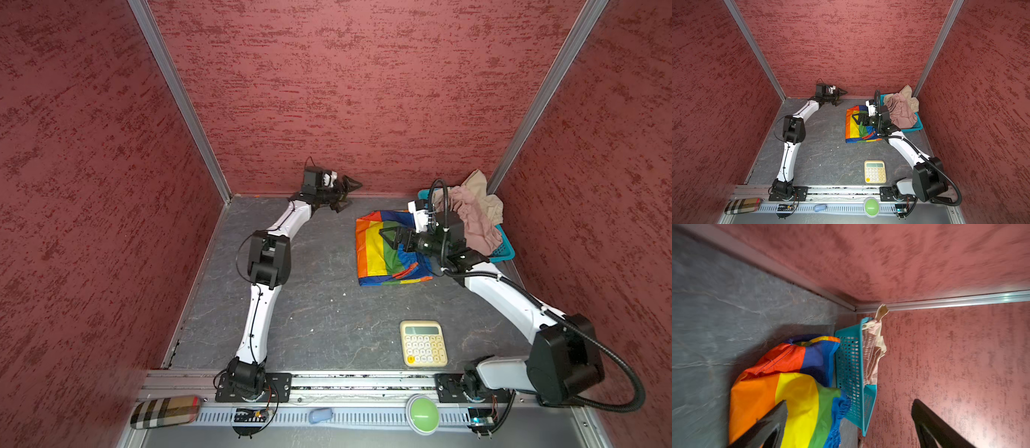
gap between jaw tips and the rainbow shorts at <796, 389>?
16.2 cm
Euclidean distance, fingertips → the basket at <848, 359>?
30.7 cm
